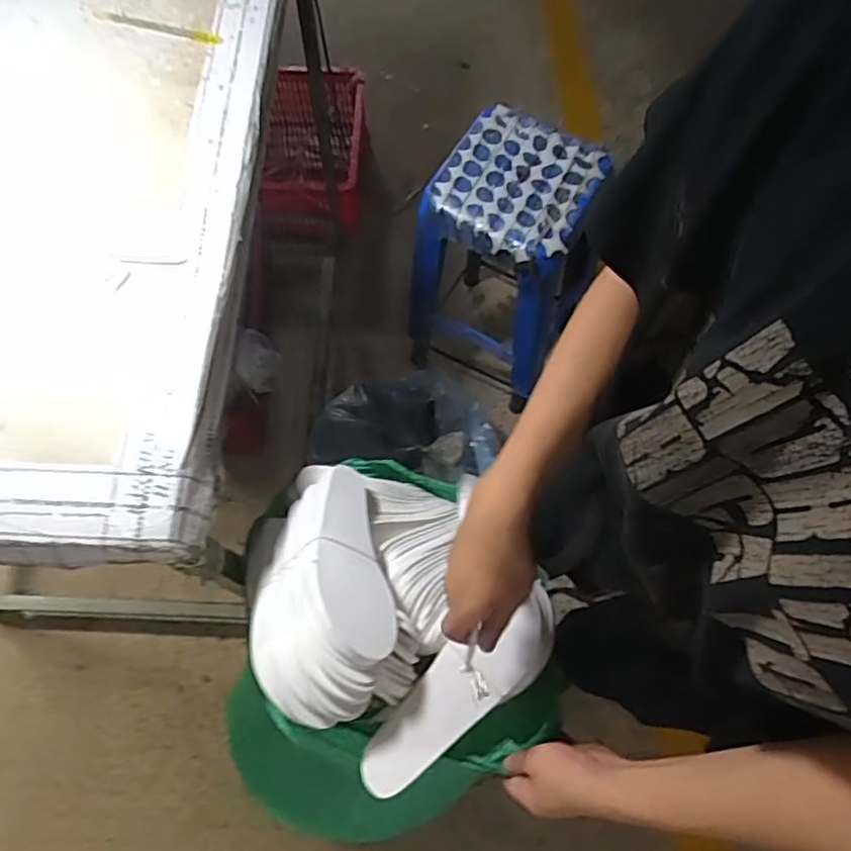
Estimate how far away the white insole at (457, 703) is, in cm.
65.1
